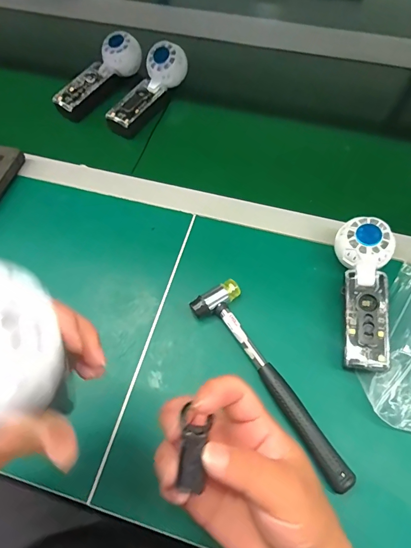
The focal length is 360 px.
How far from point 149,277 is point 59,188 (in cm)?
19.6

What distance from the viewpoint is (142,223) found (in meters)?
0.495

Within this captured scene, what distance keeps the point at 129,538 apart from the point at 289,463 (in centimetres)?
26.0

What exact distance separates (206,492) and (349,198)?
519mm

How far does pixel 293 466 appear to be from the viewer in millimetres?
249

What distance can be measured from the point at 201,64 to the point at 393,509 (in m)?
1.024

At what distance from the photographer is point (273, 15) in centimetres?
101.1

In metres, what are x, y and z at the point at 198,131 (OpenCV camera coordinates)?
(-0.013, -0.258, 0.659)

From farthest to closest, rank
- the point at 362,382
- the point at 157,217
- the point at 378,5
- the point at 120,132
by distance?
the point at 378,5, the point at 120,132, the point at 157,217, the point at 362,382

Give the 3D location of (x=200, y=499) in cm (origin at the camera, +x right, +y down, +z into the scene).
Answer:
(-0.4, 16.4, 26.3)

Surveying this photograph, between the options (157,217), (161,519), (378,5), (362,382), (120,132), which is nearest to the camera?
(161,519)

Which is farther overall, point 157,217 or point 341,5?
point 341,5

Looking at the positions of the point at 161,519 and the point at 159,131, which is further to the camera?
the point at 159,131

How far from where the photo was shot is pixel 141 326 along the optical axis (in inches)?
16.90

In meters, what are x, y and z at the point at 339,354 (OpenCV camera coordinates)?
(0.148, 0.089, 0.400)

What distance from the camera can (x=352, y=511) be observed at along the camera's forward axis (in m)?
0.346

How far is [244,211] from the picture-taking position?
49.0 centimetres

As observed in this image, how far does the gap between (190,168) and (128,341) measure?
0.318 metres

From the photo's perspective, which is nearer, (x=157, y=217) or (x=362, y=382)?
(x=362, y=382)

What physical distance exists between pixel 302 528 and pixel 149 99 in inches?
22.70

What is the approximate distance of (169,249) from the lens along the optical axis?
18.59 inches

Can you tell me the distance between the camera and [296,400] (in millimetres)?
368

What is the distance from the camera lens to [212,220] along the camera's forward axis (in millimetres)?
492
